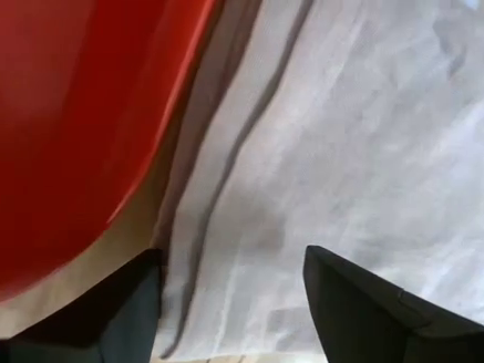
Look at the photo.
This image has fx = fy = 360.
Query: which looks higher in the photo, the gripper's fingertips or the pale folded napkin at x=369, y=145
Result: the pale folded napkin at x=369, y=145
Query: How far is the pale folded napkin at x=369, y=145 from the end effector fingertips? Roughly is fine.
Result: 2 in
